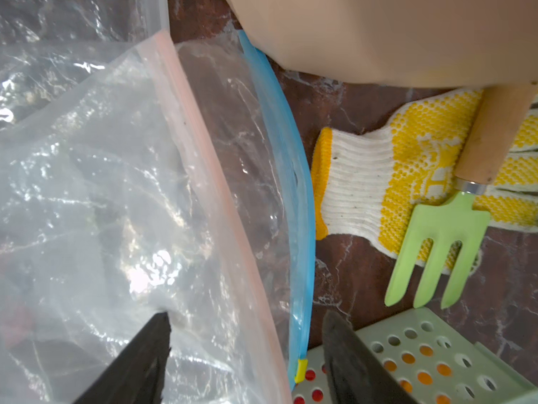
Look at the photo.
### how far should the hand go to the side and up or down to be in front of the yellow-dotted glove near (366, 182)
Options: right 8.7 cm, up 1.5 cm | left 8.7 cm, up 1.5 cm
right 8.7 cm, up 1.5 cm

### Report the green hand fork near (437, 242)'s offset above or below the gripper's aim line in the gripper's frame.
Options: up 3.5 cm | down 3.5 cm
down 3.5 cm

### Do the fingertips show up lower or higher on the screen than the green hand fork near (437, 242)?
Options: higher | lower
lower

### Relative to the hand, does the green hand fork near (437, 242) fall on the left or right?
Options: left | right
right

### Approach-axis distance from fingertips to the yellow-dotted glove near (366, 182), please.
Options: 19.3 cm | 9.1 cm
9.1 cm

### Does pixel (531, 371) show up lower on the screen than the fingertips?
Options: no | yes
yes

